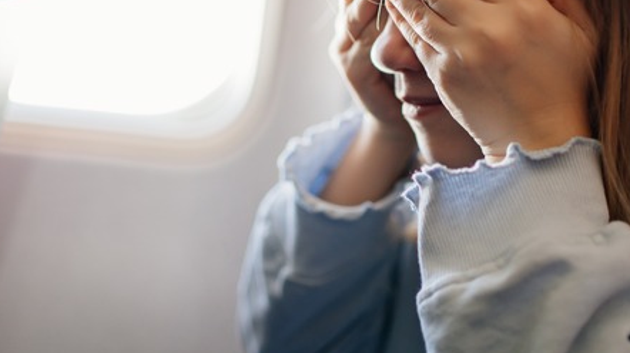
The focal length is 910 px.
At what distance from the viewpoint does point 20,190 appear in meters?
1.02

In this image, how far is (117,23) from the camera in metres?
1.06

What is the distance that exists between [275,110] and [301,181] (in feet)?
0.58

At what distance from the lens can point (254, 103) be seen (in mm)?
1002

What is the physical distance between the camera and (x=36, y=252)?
103cm

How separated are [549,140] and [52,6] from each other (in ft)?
2.24

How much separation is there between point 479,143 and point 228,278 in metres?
0.53

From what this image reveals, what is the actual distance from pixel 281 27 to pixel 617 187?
50cm

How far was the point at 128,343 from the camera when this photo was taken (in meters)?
1.05

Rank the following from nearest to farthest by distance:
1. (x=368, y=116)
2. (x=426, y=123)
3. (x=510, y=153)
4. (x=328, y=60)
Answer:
(x=510, y=153) → (x=426, y=123) → (x=368, y=116) → (x=328, y=60)

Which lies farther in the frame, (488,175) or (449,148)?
(449,148)

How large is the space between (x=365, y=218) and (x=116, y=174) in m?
0.33

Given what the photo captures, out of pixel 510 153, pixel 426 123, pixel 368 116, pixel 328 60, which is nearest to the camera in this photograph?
pixel 510 153

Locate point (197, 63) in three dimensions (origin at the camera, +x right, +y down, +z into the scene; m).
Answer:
(-0.14, -0.13, 1.05)

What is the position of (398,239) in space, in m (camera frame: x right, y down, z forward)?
(0.08, 0.06, 0.87)

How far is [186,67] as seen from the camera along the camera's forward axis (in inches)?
41.3

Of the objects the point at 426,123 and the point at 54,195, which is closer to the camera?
the point at 426,123

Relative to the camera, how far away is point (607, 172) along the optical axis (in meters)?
0.57

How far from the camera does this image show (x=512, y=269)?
52 centimetres

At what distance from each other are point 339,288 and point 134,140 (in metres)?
0.31

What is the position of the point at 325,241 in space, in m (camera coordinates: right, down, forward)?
(0.01, 0.06, 0.82)

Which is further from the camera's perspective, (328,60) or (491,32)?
(328,60)

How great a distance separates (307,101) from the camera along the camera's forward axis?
1.01 metres
